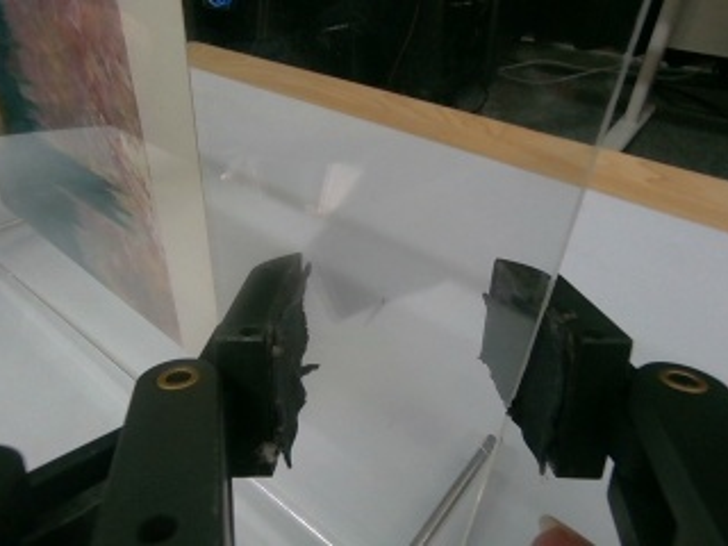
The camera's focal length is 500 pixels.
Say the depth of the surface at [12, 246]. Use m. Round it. Looks like 0.32 m.
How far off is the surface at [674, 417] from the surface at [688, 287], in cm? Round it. About 24 cm, straight-line.
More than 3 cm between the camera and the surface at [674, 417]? yes
